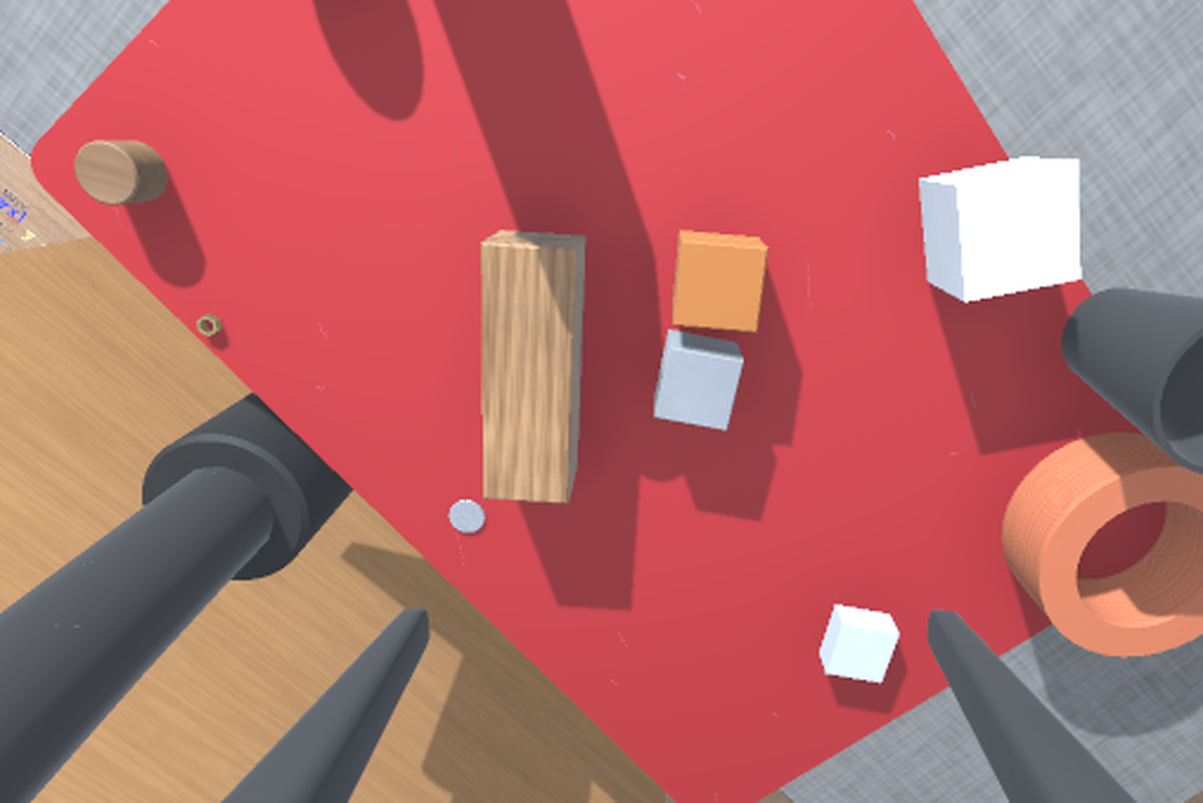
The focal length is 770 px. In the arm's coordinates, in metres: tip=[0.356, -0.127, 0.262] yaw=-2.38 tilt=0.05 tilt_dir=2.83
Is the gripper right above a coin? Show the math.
Coin: pixel (467, 515)
Where the gripper would land: (665, 322)
Gap right in the picture ≈ -0.115 m
Gap up in the picture ≈ -0.112 m
Picture right, in the arm's axes = (cos(yaw), sin(yaw)) = (cos(-2.38), sin(-2.38)) = (-0.724, -0.690)
Picture up, in the arm's axes = (-sin(yaw), cos(yaw)) = (0.690, -0.724)
Move = gap right * picture right + gap up * picture up = -0.115 * (-0.724, -0.690) + (-0.112) * (0.690, -0.724) = (0.006, 0.160) m
New position = tip + move = (0.356, -0.127) + (0.006, 0.160) = (0.362, 0.033) m
Distance to move = sqrt(0.006^2 + 0.160^2) = 0.160 m
Lined up (within 0.02 m)? 0.160 >= 0.02, so no
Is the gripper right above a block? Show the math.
Block: pixel (697, 380)
Where the gripper would land: (665, 322)
Gap right in the picture ≈ 0.015 m
Gap up in the picture ≈ -0.021 m
Picture right, in the arm's axes = (cos(yaw), sin(yaw)) = (cos(-2.38), sin(-2.38)) = (-0.724, -0.690)
Picture up, in the arm's axes = (-sin(yaw), cos(yaw)) = (0.690, -0.724)
Move = gap right * picture right + gap up * picture up = 0.015 * (-0.724, -0.690) + (-0.021) * (0.690, -0.724) = (-0.025, 0.005) m
New position = tip + move = (0.356, -0.127) + (-0.025, 0.005) = (0.331, -0.122) m
Distance to move = sqrt((-0.025)^2 + 0.005^2) = 0.025 m
Lined up (within 0.02 m)? 0.025 >= 0.02, so no
